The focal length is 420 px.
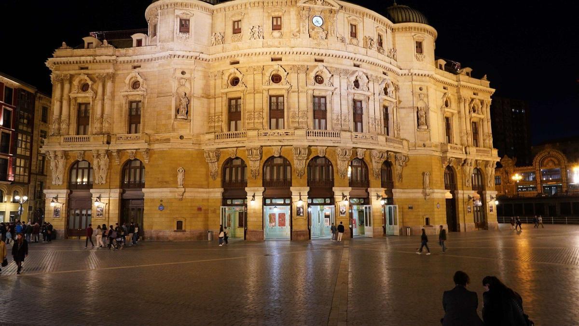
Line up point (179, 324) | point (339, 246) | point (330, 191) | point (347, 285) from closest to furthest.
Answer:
point (179, 324) < point (347, 285) < point (339, 246) < point (330, 191)

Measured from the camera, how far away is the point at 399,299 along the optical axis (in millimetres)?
14125

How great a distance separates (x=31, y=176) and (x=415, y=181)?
56.0 m

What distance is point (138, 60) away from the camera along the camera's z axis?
44.0 meters

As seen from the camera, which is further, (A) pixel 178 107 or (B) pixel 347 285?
(A) pixel 178 107

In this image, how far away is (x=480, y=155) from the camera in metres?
54.2

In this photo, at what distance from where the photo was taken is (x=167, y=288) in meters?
16.6

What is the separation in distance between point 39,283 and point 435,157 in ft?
137

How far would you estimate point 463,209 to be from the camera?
5162cm

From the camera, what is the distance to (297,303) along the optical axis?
1383cm

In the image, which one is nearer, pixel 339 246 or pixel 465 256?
pixel 465 256

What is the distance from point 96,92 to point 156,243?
709 inches

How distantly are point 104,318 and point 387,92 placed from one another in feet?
131

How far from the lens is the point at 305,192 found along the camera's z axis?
39750mm

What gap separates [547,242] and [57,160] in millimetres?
46707

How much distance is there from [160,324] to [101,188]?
3448 centimetres

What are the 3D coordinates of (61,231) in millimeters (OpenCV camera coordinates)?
(-23363, 6972, 42688)

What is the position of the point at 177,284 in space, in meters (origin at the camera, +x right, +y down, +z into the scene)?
(-4.64, 5.03, 17.23)

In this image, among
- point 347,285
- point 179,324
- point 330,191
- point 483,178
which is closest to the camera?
point 179,324

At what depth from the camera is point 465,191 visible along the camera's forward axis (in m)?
52.0

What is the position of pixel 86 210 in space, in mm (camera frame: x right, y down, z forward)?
(-21070, 4899, 43156)

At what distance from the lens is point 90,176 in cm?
4353
